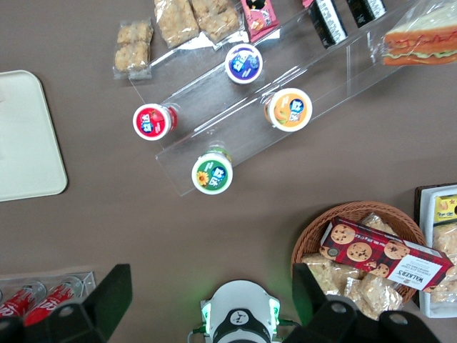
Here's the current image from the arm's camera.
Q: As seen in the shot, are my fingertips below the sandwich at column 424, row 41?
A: yes
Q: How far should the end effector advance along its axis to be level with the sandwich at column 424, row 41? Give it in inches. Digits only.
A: 8.8
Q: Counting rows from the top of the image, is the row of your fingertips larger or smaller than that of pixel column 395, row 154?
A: larger
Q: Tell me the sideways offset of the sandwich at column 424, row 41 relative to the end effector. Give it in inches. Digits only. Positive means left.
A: -10.1
